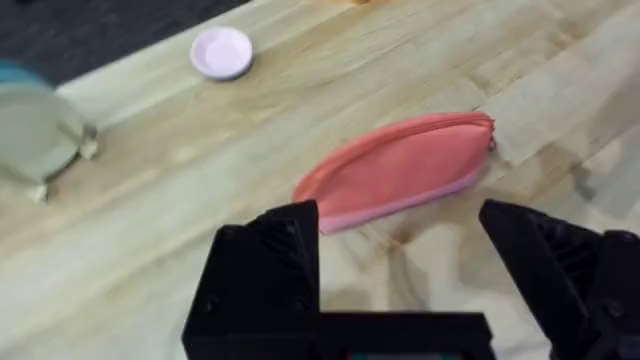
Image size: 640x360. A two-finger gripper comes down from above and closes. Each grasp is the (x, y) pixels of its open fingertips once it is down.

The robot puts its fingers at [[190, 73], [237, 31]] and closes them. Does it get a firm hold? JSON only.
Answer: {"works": true}

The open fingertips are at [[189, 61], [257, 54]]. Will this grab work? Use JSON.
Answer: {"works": true}

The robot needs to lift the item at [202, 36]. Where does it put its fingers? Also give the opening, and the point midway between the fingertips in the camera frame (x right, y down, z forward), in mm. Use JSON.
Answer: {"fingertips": [[189, 65], [256, 50]], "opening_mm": 90, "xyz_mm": [-126, -168, 488]}

